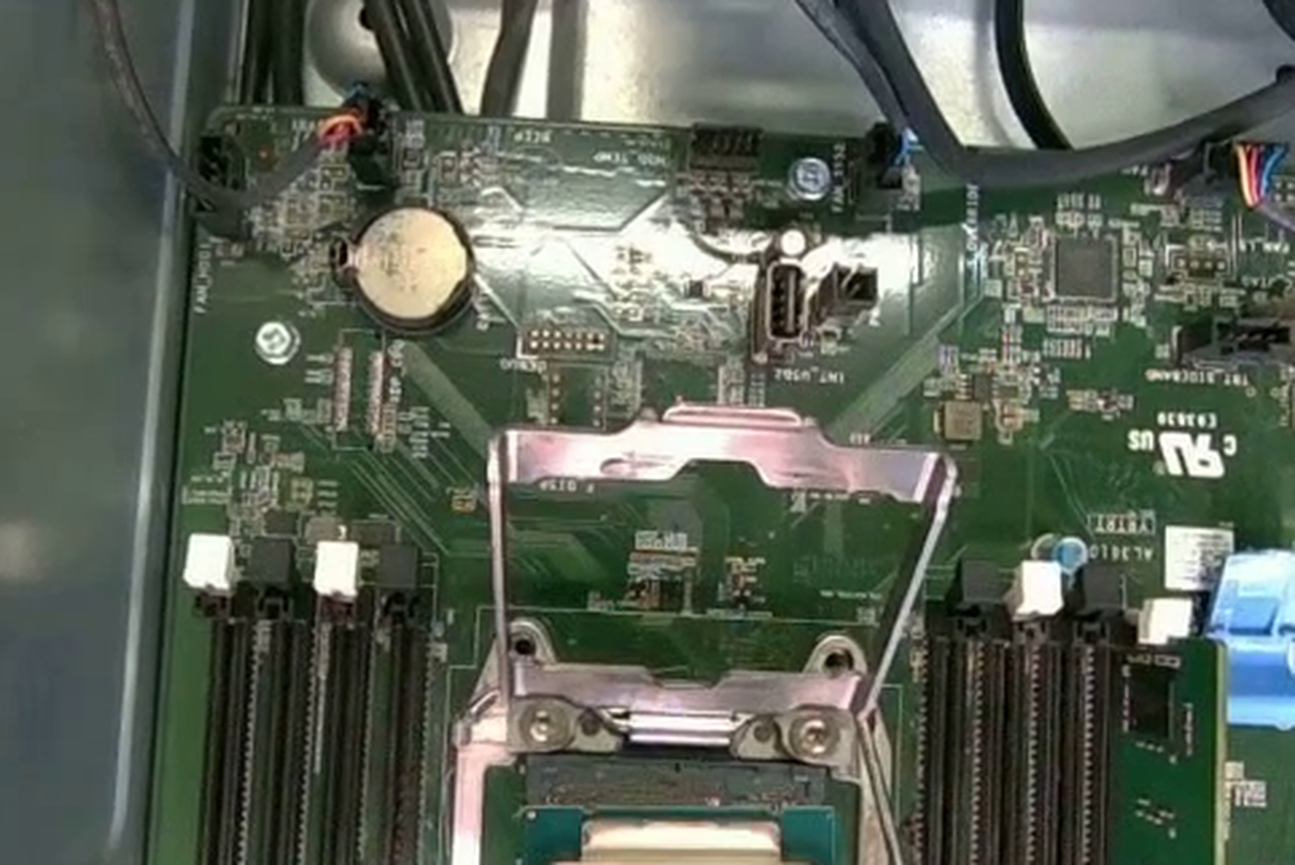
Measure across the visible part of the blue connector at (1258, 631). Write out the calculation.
Physical size ≈ 3.1 cm
Opposite edges: (1255, 725), (1262, 550)
Apparent size = √((1262 - 1255)² + (725 - 550)²) = 175 px
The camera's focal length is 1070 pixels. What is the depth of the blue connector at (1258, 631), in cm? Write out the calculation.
Distance from the camera = focal length · physical size / apparent size = 1070 · 3.1 / 175 = 19.0 cm
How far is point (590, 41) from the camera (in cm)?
21.1
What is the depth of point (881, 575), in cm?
19.0
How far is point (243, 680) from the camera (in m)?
0.181
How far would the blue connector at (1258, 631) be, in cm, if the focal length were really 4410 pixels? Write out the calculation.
Distance from the camera = focal length · physical size / apparent size = 4410 · 3.1 / 175 = 78.1 cm
